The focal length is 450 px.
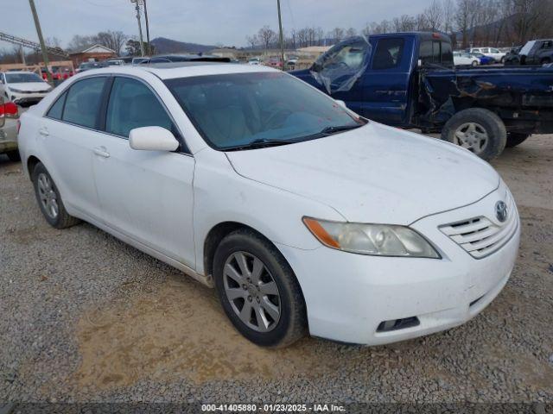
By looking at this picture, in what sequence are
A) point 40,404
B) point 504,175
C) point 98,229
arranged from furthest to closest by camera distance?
point 504,175, point 98,229, point 40,404

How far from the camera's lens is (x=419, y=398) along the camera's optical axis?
7.30ft

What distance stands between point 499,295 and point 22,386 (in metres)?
2.99

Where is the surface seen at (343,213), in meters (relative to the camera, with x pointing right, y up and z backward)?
(0.32, -0.03, -2.14)

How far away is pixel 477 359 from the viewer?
2.48m

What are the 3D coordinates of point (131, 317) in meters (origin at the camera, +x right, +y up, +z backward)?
(-0.97, -0.74, -3.00)

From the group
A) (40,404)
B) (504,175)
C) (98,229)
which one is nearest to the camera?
(40,404)

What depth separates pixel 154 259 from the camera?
3.83 metres

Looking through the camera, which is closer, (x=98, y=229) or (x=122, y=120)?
(x=122, y=120)

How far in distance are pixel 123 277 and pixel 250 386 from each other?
1.65 m

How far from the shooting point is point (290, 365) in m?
2.50

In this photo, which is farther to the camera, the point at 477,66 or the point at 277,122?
the point at 477,66

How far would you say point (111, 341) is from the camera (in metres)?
2.77

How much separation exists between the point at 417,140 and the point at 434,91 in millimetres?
3886

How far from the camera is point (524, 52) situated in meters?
26.0

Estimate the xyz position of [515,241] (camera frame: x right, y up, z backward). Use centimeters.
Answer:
(137, -20, -257)

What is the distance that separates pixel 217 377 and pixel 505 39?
7615 centimetres

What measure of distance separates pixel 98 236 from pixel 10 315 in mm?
1391

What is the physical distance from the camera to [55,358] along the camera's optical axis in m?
2.63

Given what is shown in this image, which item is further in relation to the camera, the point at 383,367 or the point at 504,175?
the point at 504,175

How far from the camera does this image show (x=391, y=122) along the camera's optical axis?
7246 millimetres

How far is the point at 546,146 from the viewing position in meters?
7.79

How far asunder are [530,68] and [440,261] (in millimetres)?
5114
